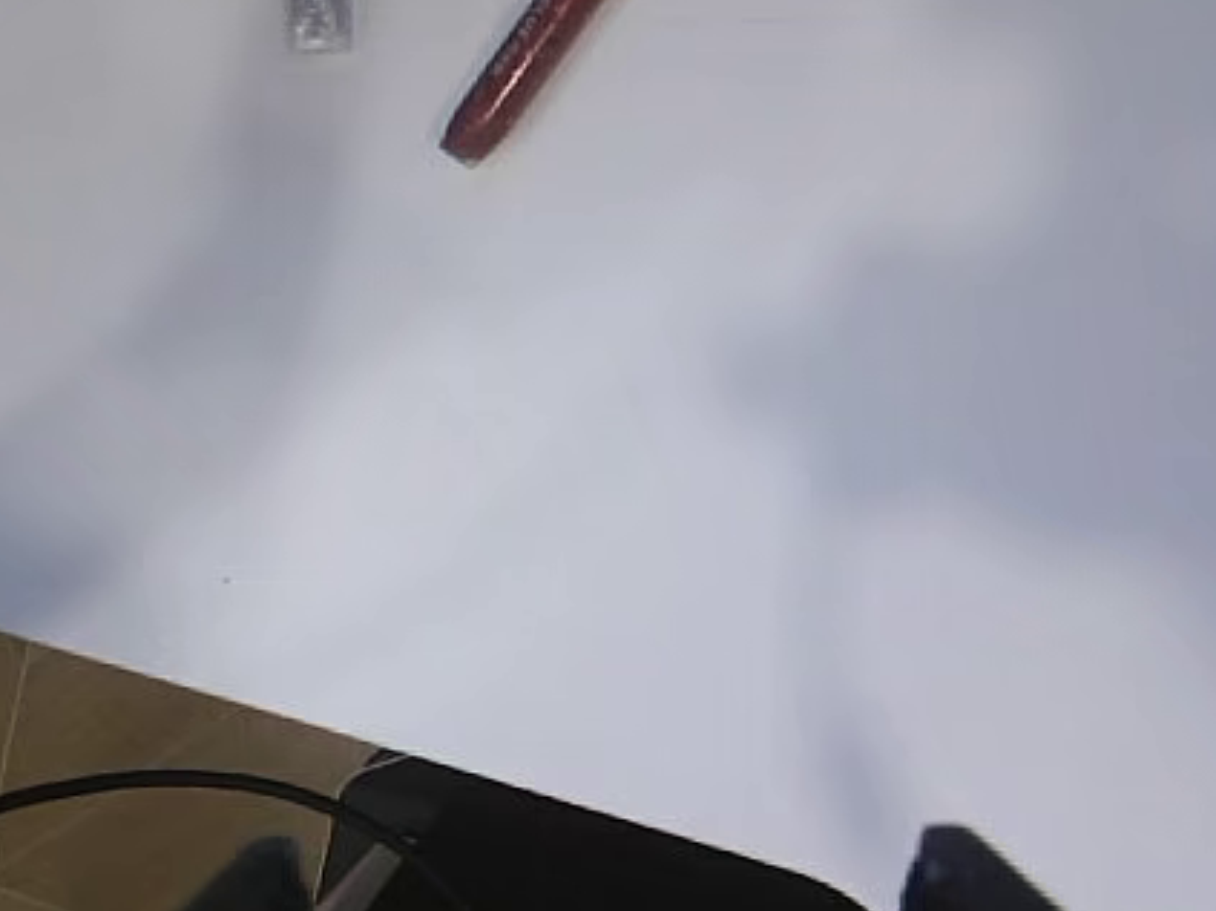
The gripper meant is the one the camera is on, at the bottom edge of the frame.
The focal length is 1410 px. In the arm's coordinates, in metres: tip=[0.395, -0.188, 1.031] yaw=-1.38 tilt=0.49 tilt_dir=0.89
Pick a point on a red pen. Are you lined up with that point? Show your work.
Red pen: at (562, 10)
Going straight down, the gripper lands at: (890, 616)
Gap right in the image ≈ -0.087 m
Gap up in the image ≈ 0.157 m
Image right, in the arm's axes = (cos(yaw), sin(yaw)) = (cos(-1.38), sin(-1.38)) = (0.190, -0.982)
Image up, in the arm's axes = (-sin(yaw), cos(yaw)) = (0.982, 0.190)
Move = gap right * image right + gap up * image up = -0.087 * (0.190, -0.982) + 0.157 * (0.982, 0.190) = (0.138, 0.115) m
New position = tip + move = (0.395, -0.188) + (0.138, 0.115) = (0.533, -0.073) m
Length of the move = sqrt(0.138^2 + 0.115^2) = 0.180 m
Lined up (within 0.02 m)? 0.180 >= 0.02, so no
